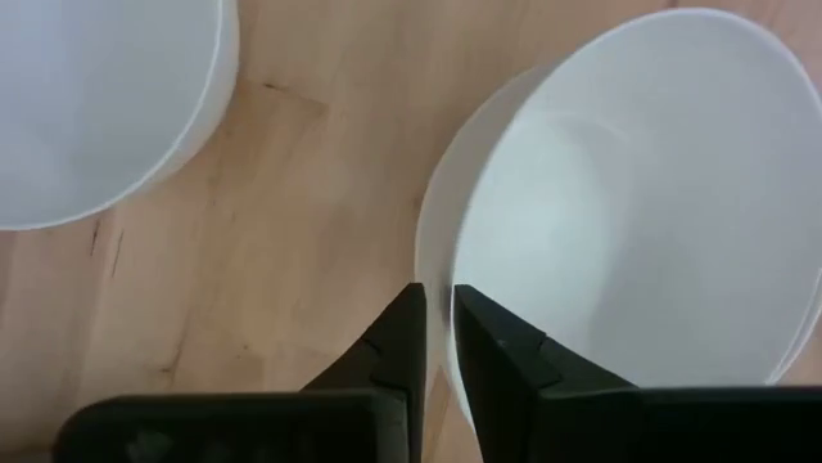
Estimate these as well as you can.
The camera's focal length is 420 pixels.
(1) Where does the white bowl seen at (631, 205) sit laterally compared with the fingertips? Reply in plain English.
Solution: Lining my fingers up with the white bowl seen at (631, 205) takes a sideways move of 9.4 centimetres right.
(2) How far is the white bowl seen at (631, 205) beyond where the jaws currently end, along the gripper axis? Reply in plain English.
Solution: Depth-wise, along the approach, the white bowl seen at (631, 205) lies in front of the fingers by 9.1 centimetres.
